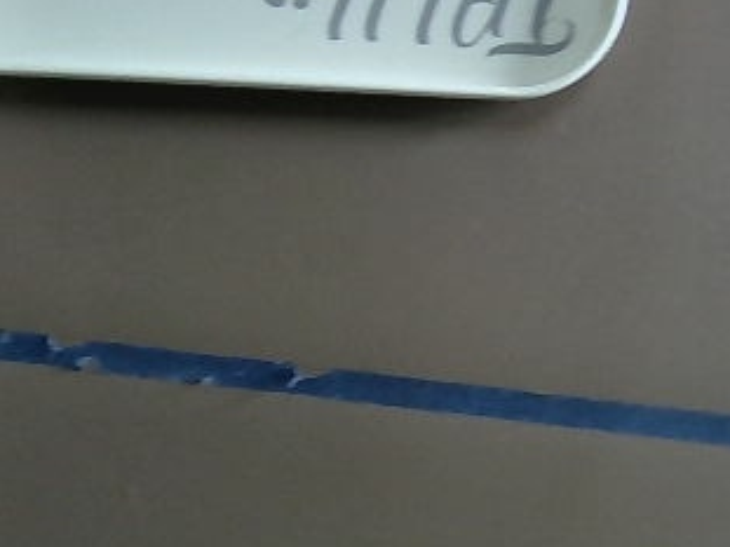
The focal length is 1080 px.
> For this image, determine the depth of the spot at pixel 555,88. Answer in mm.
334 millimetres
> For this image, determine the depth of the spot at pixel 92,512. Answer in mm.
355 millimetres
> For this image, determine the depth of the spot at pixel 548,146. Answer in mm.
345 millimetres
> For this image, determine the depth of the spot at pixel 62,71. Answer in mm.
353 millimetres
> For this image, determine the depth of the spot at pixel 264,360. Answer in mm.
351 millimetres
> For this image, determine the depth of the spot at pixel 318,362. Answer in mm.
349 millimetres
